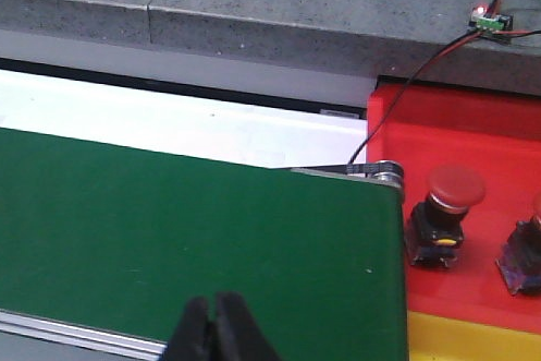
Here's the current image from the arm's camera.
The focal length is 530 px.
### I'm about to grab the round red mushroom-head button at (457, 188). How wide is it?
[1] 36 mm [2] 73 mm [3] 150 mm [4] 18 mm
1

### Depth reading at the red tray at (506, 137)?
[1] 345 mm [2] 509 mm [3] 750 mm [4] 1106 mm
2

